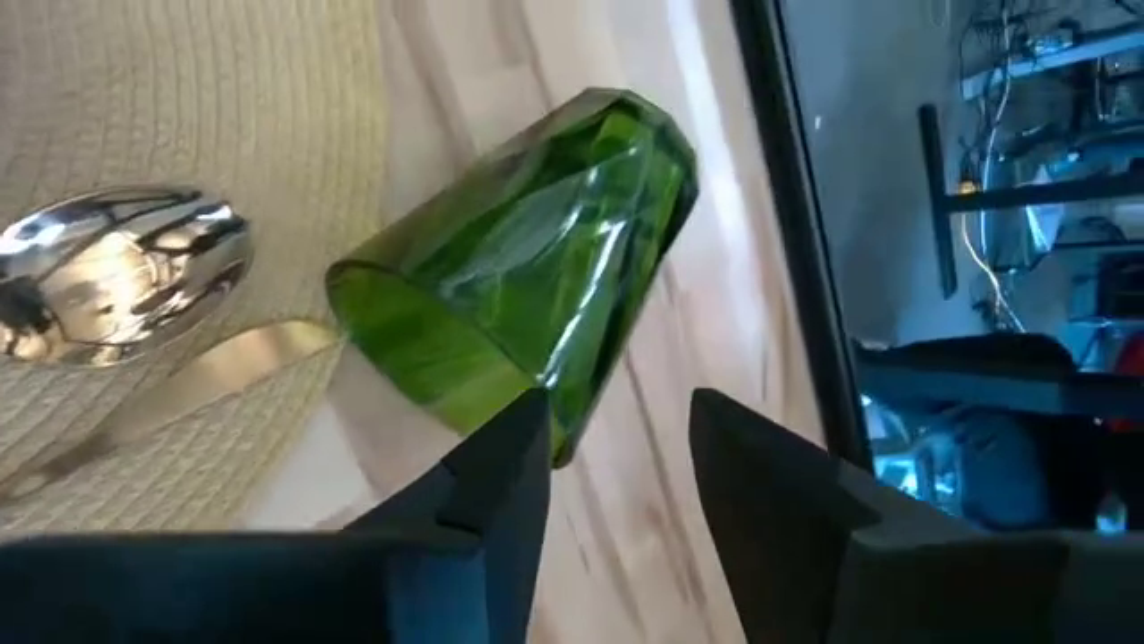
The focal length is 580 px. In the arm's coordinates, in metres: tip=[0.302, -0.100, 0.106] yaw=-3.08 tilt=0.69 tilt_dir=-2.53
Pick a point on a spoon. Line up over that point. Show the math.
Spoon: at (108, 269)
Spot straight below the gripper: (417, 365)
Error right in the picture ≈ -0.083 m
Error up in the picture ≈ 0.028 m
Picture right, in the arm's axes = (cos(yaw), sin(yaw)) = (cos(-3.08), sin(-3.08)) = (-0.998, -0.062)
Picture up, in the arm's axes = (-sin(yaw), cos(yaw)) = (0.062, -0.998)
Move = error right × picture right + error up × picture up = -0.083 × (-0.998, -0.062) + 0.028 × (0.062, -0.998) = (0.085, -0.023) m
Target = tip + move = (0.302, -0.100) + (0.085, -0.023) = (0.387, -0.123) m
Distance to move = √(0.085² + (-0.023)²) = 0.088 m
Lined up already (within 0.02 m)? 0.088 ≥ 0.02, so no
